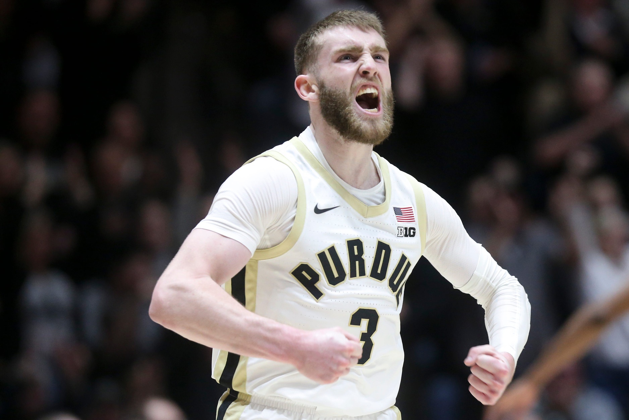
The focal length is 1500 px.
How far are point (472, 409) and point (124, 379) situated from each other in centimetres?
339

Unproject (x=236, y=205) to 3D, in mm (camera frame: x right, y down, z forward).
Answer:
(-333, -18, 6398)

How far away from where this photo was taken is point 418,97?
16359mm

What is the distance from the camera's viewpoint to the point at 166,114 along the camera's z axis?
56.5ft

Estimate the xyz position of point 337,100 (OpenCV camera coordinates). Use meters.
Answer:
(0.11, -0.54, 7.41)

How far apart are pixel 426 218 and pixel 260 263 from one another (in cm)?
124

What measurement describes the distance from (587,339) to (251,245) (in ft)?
4.75

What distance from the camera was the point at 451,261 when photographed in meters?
8.02

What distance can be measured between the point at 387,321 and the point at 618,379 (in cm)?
833

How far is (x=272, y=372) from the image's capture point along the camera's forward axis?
22.2ft

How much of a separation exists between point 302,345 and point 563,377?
9031 millimetres

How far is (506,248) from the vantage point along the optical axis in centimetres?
1505

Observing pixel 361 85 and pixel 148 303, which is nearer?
pixel 361 85

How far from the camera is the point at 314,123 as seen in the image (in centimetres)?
778

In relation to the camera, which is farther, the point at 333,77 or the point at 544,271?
the point at 544,271

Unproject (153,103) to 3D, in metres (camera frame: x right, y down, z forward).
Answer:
(-1.84, -1.21, 17.20)

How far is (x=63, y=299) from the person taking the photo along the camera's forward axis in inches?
585

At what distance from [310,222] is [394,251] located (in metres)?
0.61

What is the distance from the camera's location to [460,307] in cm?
1502

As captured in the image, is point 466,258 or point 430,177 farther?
point 430,177

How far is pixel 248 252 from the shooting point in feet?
20.8
